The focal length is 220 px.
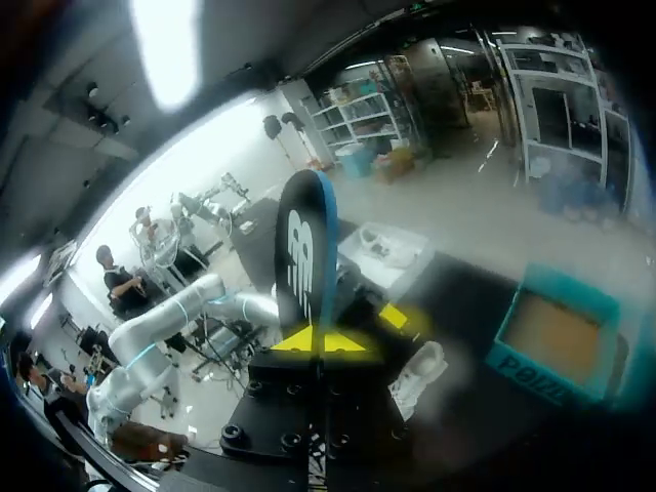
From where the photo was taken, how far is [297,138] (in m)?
4.55

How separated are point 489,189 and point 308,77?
15.817ft

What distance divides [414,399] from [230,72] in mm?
5367

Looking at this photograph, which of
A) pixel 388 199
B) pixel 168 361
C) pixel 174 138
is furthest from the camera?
pixel 174 138

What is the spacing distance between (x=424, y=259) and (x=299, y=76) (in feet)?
17.54

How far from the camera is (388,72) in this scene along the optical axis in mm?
2299

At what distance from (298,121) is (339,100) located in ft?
4.29

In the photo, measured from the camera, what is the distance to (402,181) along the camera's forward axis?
121.89 inches

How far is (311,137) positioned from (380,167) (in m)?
2.40

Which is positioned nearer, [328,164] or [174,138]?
[174,138]

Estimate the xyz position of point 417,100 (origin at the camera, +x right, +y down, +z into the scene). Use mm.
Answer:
(1590, -2421, 2684)

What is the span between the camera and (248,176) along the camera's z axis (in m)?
4.24

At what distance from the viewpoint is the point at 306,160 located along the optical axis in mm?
4867

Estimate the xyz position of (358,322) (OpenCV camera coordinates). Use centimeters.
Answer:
(7.3, 14.5, 40.1)

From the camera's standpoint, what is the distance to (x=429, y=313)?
631mm

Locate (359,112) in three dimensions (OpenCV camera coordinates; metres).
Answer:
(0.688, -2.442, 3.290)

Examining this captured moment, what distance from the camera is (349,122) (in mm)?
3650

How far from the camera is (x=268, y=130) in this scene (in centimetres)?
404.8

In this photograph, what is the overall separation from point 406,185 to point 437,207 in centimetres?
85.8

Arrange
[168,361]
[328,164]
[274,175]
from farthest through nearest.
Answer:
[328,164] → [274,175] → [168,361]

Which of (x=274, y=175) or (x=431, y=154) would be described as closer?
(x=431, y=154)

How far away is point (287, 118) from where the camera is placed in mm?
4206
